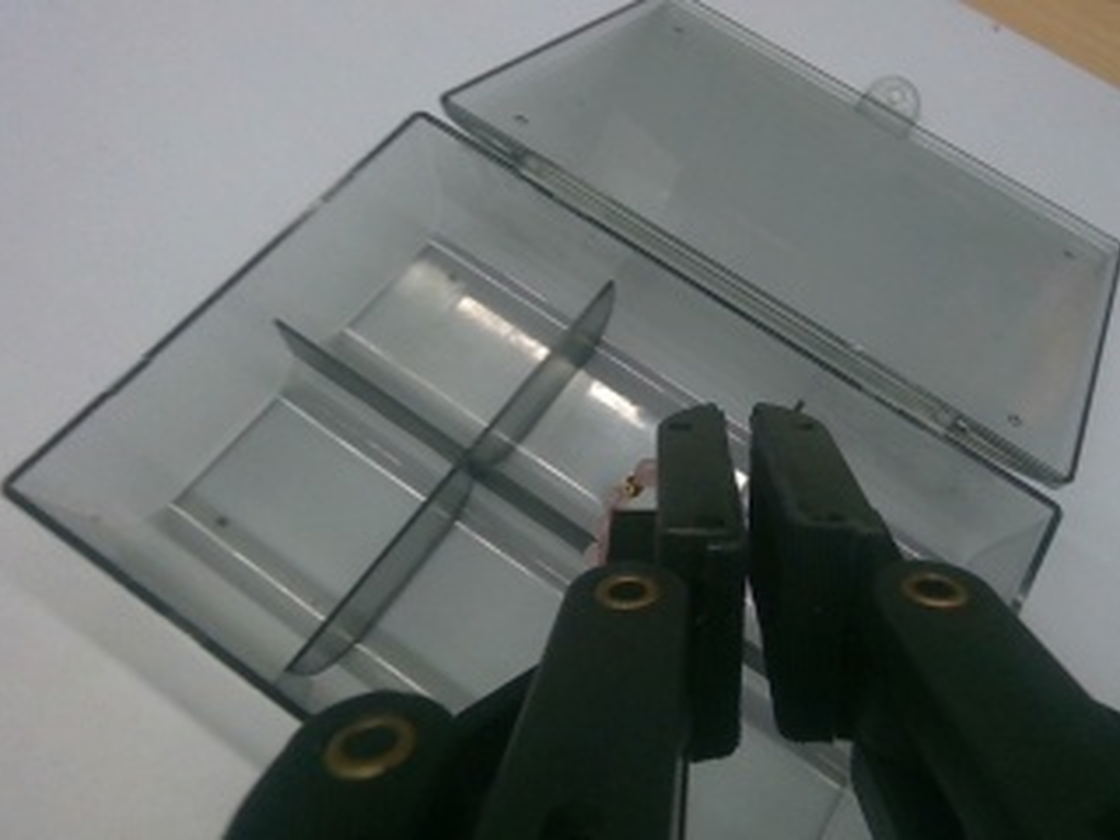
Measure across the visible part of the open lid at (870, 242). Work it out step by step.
Physical size ≈ 20.8 cm
Edges: (545, 50), (1093, 374)
Size in the image = √((1093 - 545)² + (374 - 50)²) = 637 px
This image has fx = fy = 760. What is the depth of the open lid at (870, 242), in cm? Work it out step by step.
Depth = focal length × physical size / size in the image = 760 × 20.8 / 637 = 24.8 cm
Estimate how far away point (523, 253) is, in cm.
22.2
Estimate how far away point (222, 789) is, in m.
0.169
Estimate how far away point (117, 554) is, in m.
0.186
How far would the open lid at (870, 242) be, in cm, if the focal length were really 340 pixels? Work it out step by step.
Depth = focal length × physical size / size in the image = 340 × 20.8 / 637 = 11.1 cm
